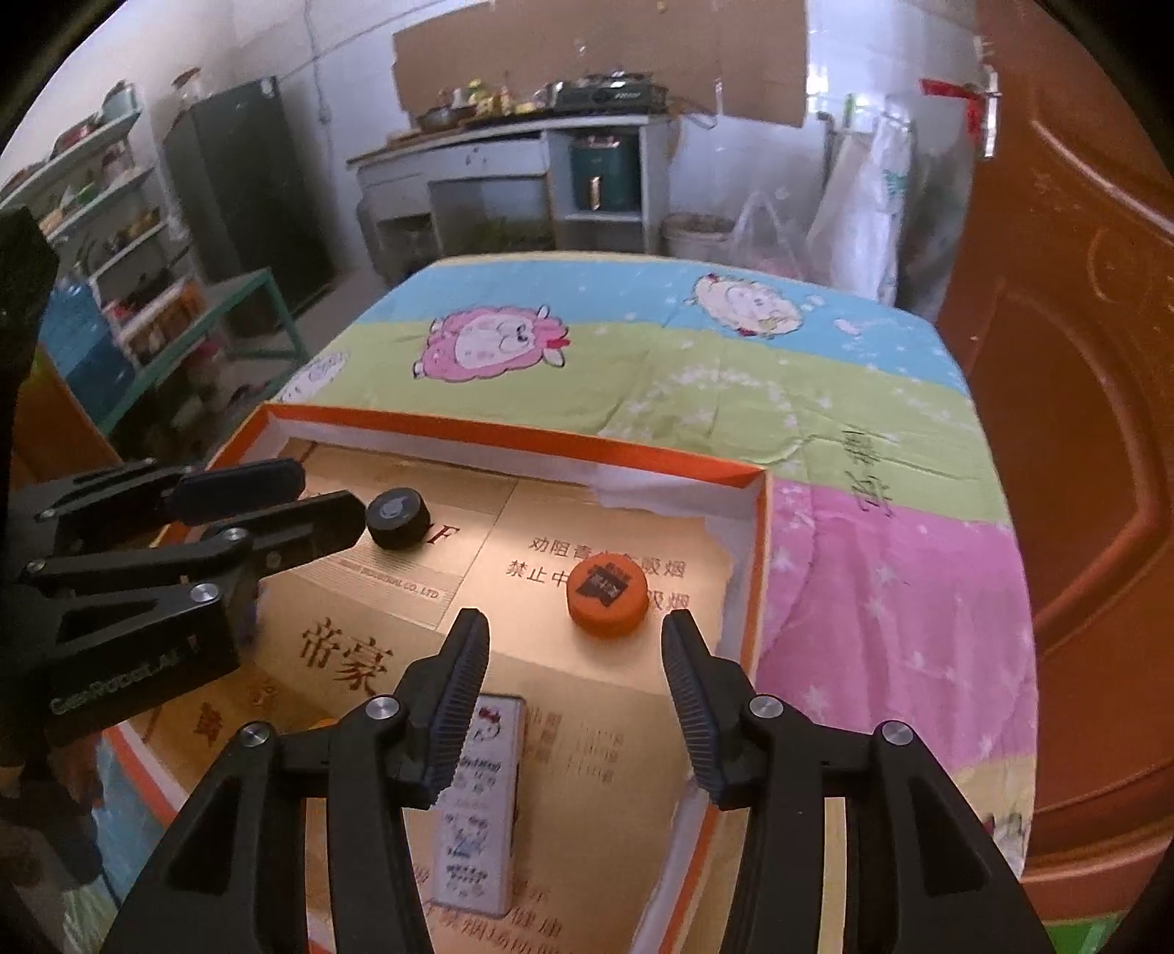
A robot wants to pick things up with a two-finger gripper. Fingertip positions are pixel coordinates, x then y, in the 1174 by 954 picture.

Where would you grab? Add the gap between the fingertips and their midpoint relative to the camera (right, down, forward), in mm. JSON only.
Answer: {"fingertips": [[540, 607], [674, 590]], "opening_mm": 51, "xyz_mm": [10, 36, 167]}

